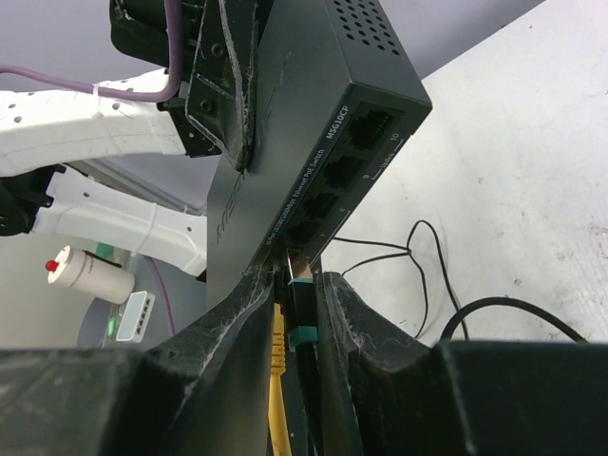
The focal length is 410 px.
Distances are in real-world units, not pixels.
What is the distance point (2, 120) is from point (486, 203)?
1.598 ft

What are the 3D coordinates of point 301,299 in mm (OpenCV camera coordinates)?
(-1, 23, 132)

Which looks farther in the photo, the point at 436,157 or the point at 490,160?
the point at 436,157

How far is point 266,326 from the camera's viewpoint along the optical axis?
0.300 feet

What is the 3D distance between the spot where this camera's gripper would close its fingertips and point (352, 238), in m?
0.443

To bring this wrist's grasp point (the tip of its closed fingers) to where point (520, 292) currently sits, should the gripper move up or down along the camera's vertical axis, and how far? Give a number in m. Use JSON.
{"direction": "down", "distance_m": 0.046}

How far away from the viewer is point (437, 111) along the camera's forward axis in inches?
23.08

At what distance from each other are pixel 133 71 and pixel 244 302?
632mm

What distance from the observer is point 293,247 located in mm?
142

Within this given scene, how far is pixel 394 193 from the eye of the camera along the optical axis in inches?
22.49

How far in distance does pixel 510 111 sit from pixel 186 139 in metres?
0.394

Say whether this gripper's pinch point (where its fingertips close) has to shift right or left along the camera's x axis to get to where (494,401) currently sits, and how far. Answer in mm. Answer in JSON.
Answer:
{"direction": "right", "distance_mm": 17}

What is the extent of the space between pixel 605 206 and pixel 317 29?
0.393 metres

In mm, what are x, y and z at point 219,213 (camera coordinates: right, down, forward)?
(-44, -8, 216)

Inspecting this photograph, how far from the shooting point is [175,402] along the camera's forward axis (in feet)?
0.119

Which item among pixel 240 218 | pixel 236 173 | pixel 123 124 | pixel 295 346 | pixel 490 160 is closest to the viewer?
pixel 295 346

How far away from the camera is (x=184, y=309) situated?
0.774 m

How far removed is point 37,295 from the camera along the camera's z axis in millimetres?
2193

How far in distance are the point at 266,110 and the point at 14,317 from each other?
2467mm

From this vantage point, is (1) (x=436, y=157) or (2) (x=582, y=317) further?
(1) (x=436, y=157)

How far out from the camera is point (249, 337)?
0.087 meters

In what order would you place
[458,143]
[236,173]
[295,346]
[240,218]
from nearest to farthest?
1. [295,346]
2. [240,218]
3. [236,173]
4. [458,143]

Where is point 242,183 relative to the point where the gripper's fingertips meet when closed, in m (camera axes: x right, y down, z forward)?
(-0.024, -0.037, 0.031)

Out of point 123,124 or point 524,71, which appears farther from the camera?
point 524,71

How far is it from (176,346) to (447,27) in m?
0.663

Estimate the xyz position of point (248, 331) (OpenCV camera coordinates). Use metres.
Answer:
(-0.012, 0.022, 0.088)

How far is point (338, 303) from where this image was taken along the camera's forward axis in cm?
10.6
